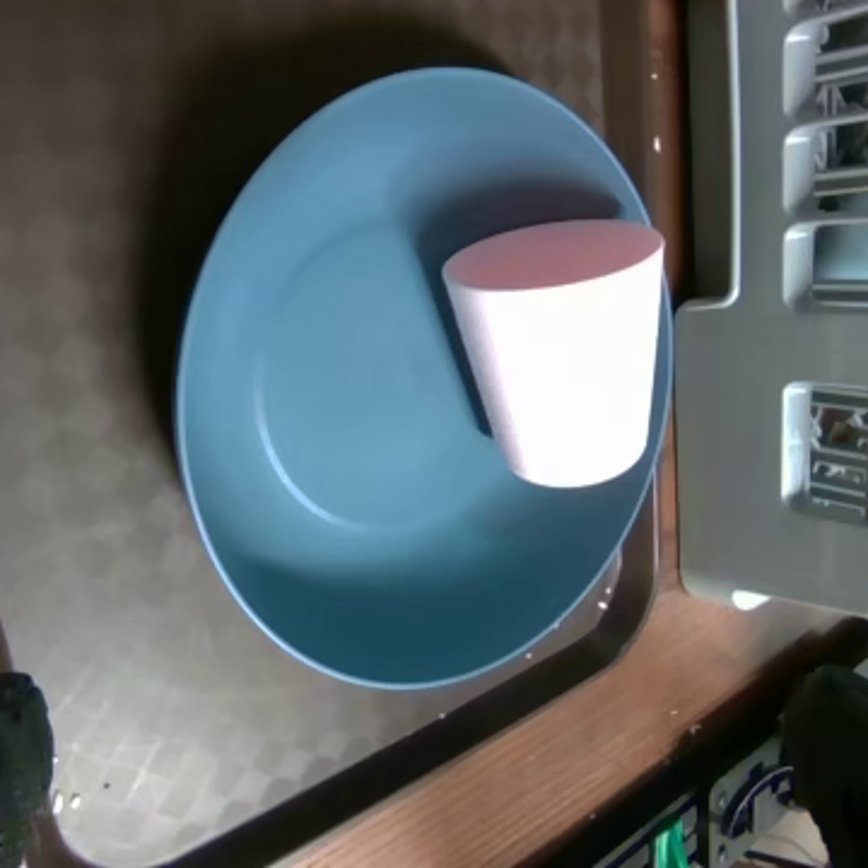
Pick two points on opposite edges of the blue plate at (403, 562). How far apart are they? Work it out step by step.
True size ≈ 20.0 cm
Opposite edges: (423, 71), (423, 685)
Apparent size = 685 − 71 = 614 px
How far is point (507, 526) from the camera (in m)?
0.329
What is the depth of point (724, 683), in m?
0.479
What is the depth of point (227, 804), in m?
0.285
